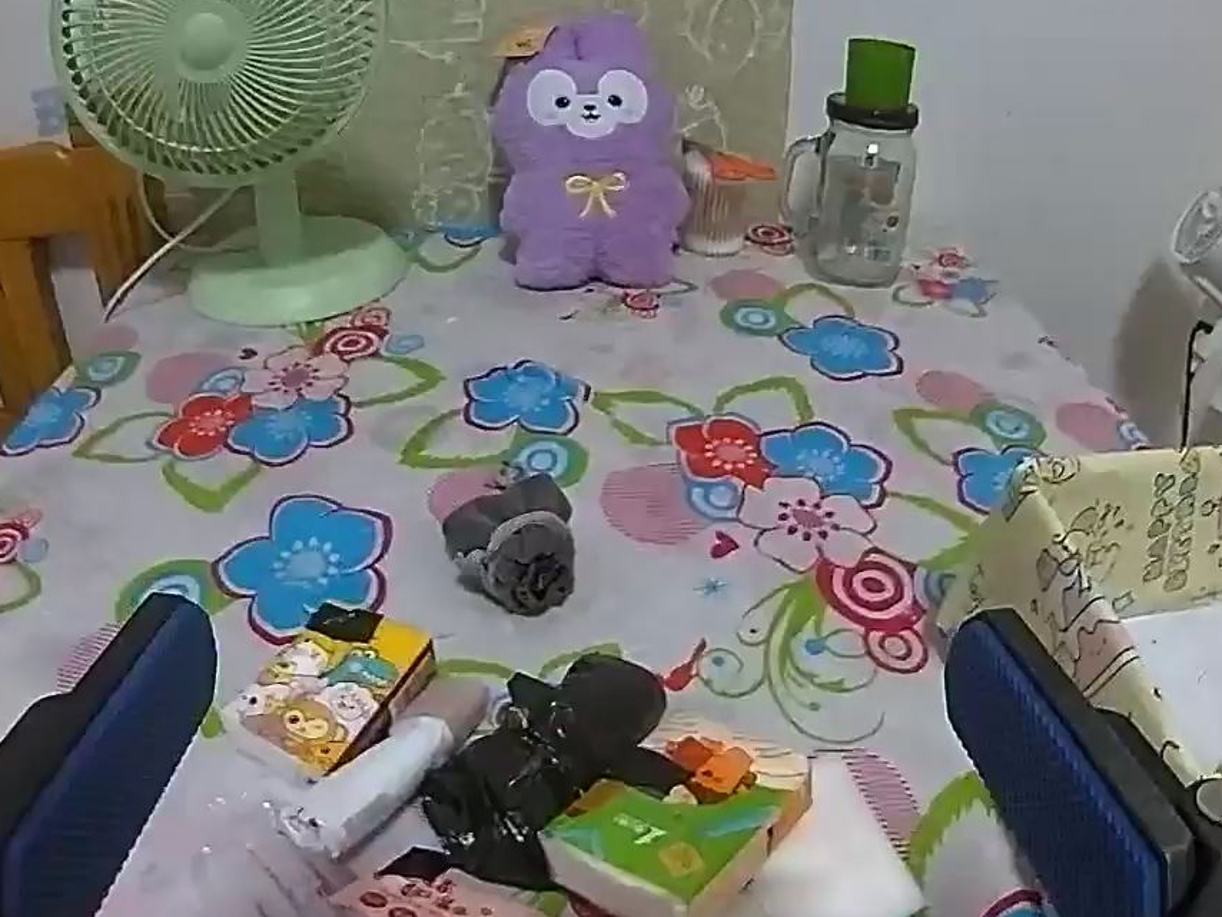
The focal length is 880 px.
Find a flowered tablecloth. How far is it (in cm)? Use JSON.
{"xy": [311, 437], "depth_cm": 47.9}
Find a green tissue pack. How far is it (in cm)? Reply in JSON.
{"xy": [667, 851], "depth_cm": 21.8}
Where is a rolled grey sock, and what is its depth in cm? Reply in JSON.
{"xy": [515, 561], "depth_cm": 35.3}
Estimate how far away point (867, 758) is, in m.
0.293
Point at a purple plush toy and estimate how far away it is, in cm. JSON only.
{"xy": [590, 150], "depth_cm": 63.2}
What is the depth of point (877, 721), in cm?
30.9
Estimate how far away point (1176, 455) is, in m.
0.292
